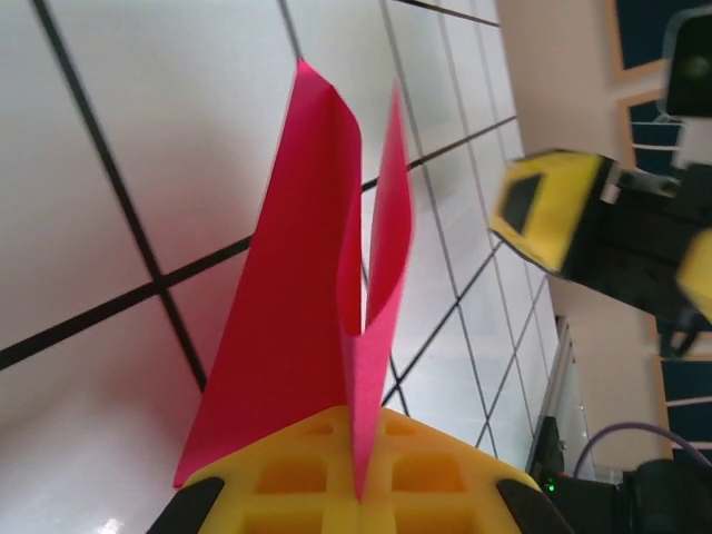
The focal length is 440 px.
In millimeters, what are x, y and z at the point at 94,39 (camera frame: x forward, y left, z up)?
(117, 70, 62)

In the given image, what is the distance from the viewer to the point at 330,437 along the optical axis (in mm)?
76

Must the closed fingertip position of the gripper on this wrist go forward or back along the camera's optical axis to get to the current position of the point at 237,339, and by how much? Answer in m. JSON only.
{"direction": "forward", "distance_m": 0.036}

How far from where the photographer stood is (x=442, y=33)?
0.335 metres

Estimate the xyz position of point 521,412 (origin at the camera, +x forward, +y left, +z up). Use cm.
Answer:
(41.3, -15.8, -13.4)

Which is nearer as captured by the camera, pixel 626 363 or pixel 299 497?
pixel 299 497

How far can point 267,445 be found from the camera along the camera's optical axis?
7.3cm

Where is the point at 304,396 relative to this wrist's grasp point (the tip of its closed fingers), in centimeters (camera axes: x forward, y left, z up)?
(3.4, 1.6, -0.3)

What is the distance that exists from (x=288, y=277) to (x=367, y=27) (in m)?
0.177

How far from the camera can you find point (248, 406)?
0.128 meters

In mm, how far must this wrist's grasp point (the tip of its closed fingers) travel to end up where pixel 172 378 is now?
63

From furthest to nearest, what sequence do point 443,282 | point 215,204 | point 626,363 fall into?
1. point 626,363
2. point 443,282
3. point 215,204

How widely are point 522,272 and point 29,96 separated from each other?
443 millimetres

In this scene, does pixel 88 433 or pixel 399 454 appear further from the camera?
pixel 88 433

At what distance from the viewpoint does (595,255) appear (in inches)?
8.83

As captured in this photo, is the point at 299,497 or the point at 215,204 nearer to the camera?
the point at 299,497

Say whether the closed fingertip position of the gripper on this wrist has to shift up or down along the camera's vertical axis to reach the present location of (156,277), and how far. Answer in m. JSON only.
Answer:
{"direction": "up", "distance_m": 0.032}

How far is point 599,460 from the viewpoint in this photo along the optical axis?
0.716 metres

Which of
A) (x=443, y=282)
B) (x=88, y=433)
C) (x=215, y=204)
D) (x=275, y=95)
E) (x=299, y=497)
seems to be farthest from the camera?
(x=443, y=282)

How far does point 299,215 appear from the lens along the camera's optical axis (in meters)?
0.129

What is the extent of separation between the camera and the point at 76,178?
4.31 inches

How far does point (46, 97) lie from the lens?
10.6cm

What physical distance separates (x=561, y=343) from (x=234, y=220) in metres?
0.574

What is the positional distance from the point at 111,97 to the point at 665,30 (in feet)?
1.969

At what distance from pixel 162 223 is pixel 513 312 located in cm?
36.3

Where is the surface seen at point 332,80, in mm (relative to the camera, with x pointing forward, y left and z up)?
(206, 10, 89)

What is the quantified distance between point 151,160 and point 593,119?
0.576m
